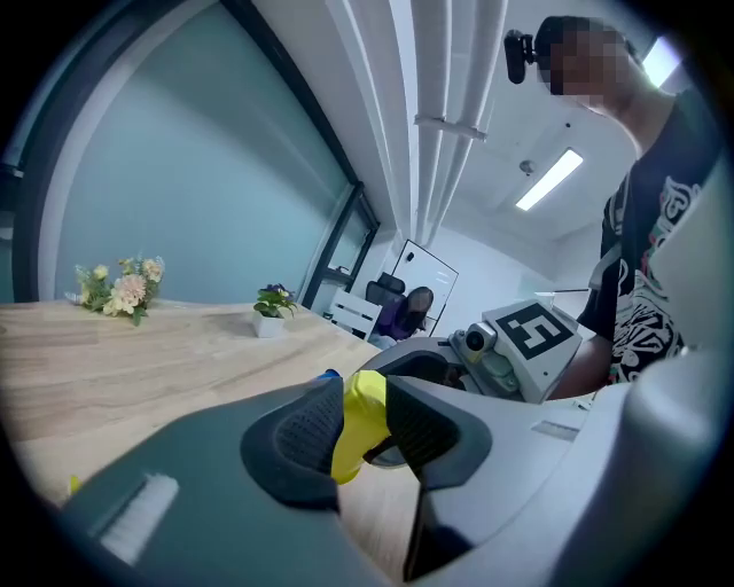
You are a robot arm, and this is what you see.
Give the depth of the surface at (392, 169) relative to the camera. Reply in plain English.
The surface at (392, 169) is at a depth of 1.27 m.
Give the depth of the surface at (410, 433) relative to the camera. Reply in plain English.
The surface at (410, 433) is at a depth of 0.07 m.
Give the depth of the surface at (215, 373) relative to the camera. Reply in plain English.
The surface at (215, 373) is at a depth of 0.23 m.
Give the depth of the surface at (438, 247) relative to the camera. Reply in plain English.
The surface at (438, 247) is at a depth of 2.97 m.
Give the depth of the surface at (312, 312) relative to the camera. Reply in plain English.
The surface at (312, 312) is at a depth of 0.80 m.
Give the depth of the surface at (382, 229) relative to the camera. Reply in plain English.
The surface at (382, 229) is at a depth of 2.34 m.
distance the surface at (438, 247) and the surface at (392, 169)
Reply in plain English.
The straight-line distance between the surface at (438, 247) and the surface at (392, 169) is 2.03 m.
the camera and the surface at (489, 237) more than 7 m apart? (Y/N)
N
